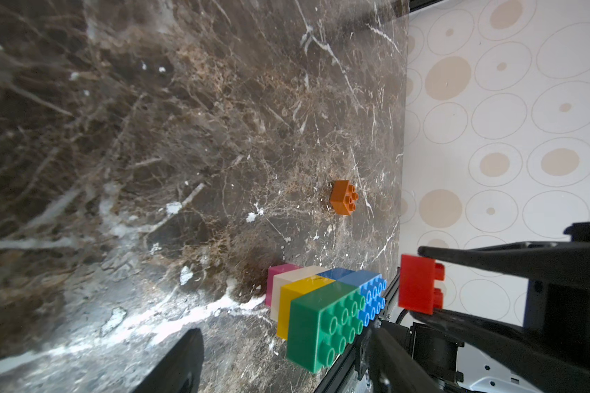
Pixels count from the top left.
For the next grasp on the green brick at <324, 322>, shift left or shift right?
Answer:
right
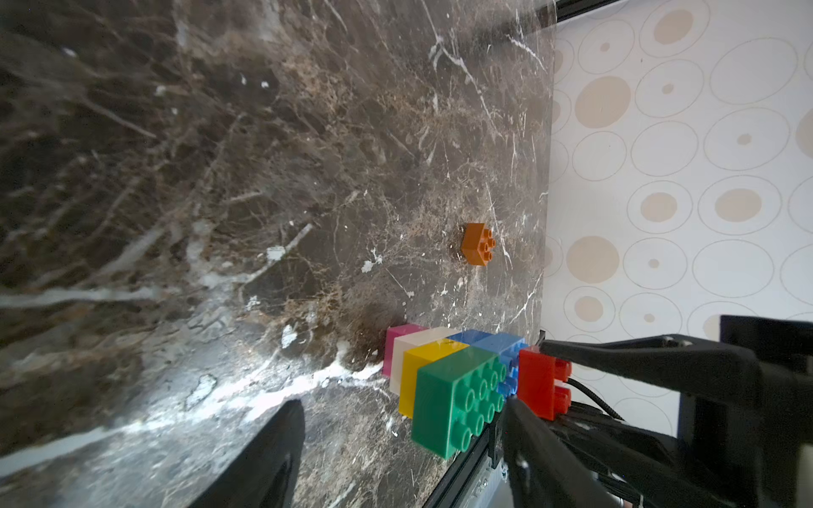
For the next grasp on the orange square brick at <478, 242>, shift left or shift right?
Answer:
right
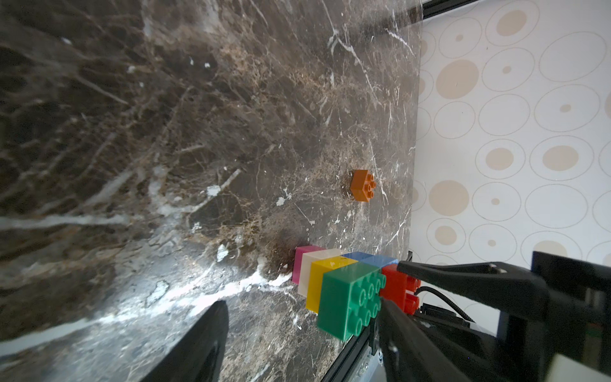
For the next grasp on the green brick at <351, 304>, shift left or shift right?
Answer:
right
